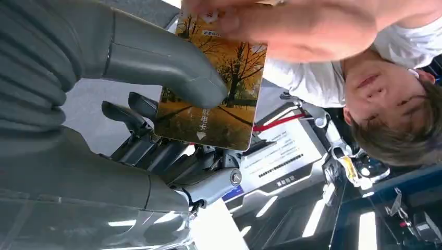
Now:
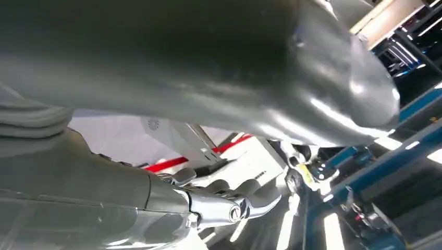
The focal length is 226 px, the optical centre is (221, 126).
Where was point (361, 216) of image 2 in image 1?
[408, 224]
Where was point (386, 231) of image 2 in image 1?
[436, 246]
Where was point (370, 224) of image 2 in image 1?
[418, 235]
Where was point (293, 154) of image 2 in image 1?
[339, 145]
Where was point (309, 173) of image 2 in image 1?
[354, 167]
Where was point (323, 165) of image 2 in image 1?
[372, 161]
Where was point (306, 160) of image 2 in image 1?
[353, 153]
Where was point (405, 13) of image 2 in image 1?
out of view
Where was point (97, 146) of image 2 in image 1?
hidden
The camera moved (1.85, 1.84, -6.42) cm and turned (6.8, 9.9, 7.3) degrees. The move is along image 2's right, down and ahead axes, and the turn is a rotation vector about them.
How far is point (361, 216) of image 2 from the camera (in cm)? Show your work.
In image 1: (408, 224)
Lens distortion: small
With the camera's turn undone = (408, 224) rotated by (-6.8, -9.9, -7.3) degrees = (368, 222)
Shift in x = 368 - 361 = 7 px, too small to triangulate
Depth ≈ 195.2 cm
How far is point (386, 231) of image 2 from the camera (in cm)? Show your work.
In image 1: (436, 246)
Lens distortion: small
With the camera's turn undone = (436, 246) rotated by (-6.8, -9.9, -7.3) degrees = (395, 238)
Shift in x = 395 - 386 = 9 px, too small to triangulate
Depth ≈ 182.5 cm
